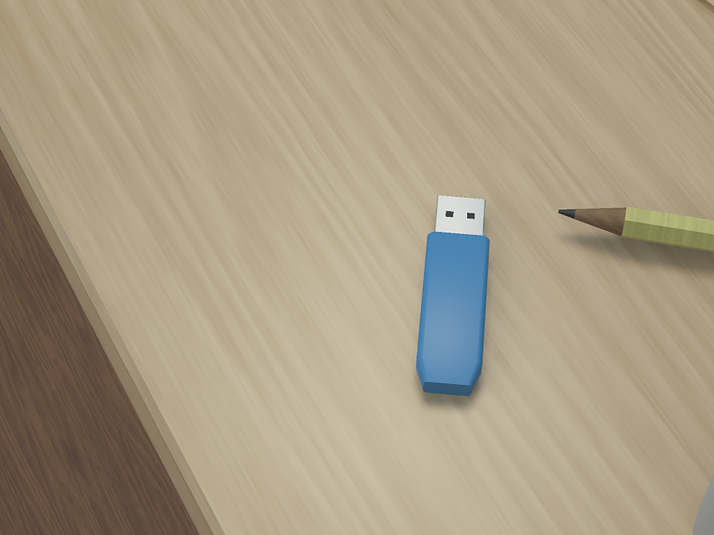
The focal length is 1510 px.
(1) camera to the point at (462,322) distance pls
No need to be exact.
Solution: 354 mm.
(2) What's the range from the camera to the plug at (454,298)? No need to be exact.
Solution: 358 mm.
(3) Distance of the point at (450,274) from camera < 200 mm? Write 1 for yes and 0 for no.
Solution: 0
(4) From this vantage point, how far off is the point at (630,475)? No need to be exact.
Solution: 340 mm.
(5) Looking at this photo, what's the depth of the point at (139,370)? No need to be exact.
Solution: 354 mm.
(6) Estimate how far from the lens the point at (421,378) is. No need to be exact.
Solution: 349 mm.
(7) Looking at this photo, what's the depth of the point at (111,293)? No need to be exact.
Solution: 366 mm.
(8) What's the camera depth reading for the point at (689,221)? No need to be exact.
Solution: 367 mm.
